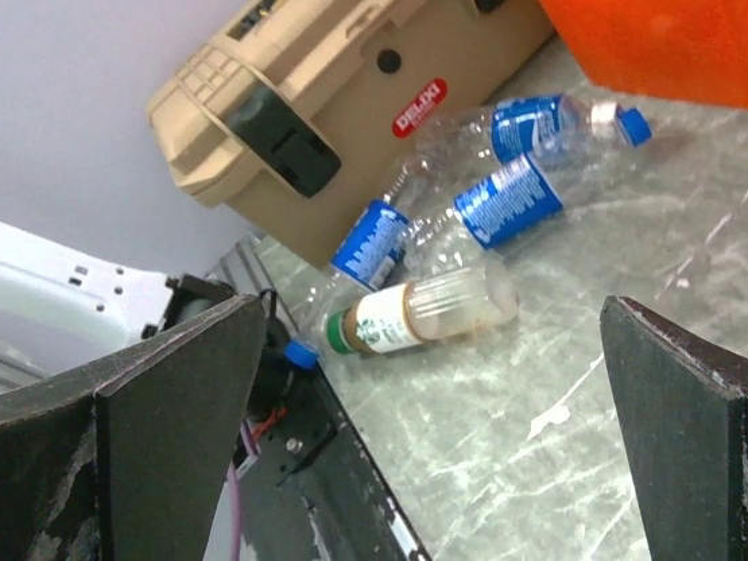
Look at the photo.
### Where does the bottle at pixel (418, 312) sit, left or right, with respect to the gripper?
left

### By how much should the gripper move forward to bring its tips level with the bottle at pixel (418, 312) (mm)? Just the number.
173

